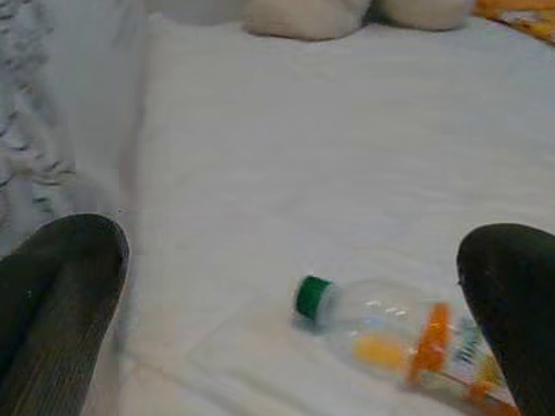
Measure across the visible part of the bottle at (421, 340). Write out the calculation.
True span ≈ 5.7 cm
Edges: (403, 384), (438, 301)
Span in the image = √((438 - 403)² + (384 - 301)²) = 90 px
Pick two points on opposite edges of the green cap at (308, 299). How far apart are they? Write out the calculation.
True span ≈ 2.8 cm
Edges: (301, 315), (319, 278)
Span in the image = √((319 - 301)² + (315 - 278)²) = 41 px
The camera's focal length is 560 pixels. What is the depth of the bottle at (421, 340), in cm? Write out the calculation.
Depth = focal length · true span / span in the image = 560 · 5.7 / 90 = 35.5 cm
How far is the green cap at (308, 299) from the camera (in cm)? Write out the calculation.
Depth = focal length · true span / span in the image = 560 · 2.8 / 41 = 38.2 cm
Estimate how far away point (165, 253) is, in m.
0.485
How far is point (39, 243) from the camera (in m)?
0.086
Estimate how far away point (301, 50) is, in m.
0.986
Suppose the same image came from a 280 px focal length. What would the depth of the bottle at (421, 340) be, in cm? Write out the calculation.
Depth = focal length · true span / span in the image = 280 · 5.7 / 90 = 17.7 cm
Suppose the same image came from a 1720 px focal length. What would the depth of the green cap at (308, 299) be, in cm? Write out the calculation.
Depth = focal length · true span / span in the image = 1720 · 2.8 / 41 = 117.5 cm
